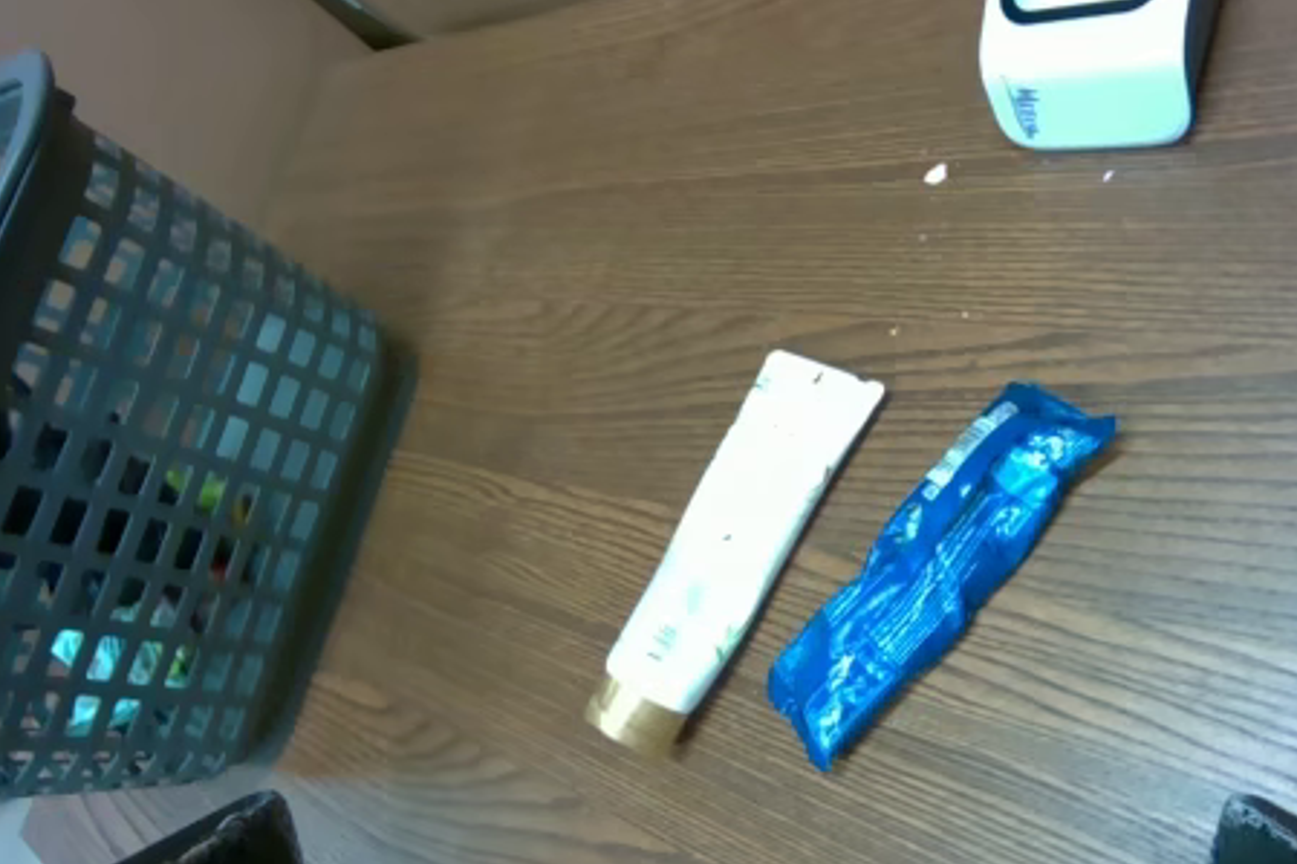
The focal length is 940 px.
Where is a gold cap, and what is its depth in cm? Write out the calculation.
Location: (636, 723)
Edge pixels: (593, 699), (675, 741)
Size in the image = sqrt((675 - 593)**2 + (741 - 699)**2) = 92 px
Real size ~ 4.5 cm
Distance from the camera = focal length * real size / size in the image = 940 * 4.5 / 92 = 46.0 cm
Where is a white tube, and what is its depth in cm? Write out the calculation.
Location: (804, 414)
Edge pixels: (624, 742), (830, 367)
Size in the image = sqrt((830 - 624)**2 + (742 - 367)**2) = 428 px
Real size ~ 21.3 cm
Distance from the camera = focal length * real size / size in the image = 940 * 21.3 / 428 = 46.8 cm
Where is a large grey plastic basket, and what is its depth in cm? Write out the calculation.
Location: (116, 394)
Edge pixels: (119, 148), (119, 784)
Size in the image = 784 - 148 = 636 px
Real size ~ 38.2 cm
Distance from the camera = focal length * real size / size in the image = 940 * 38.2 / 636 = 56.5 cm
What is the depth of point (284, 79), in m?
0.974
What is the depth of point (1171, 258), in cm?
41.1
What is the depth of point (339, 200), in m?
0.869
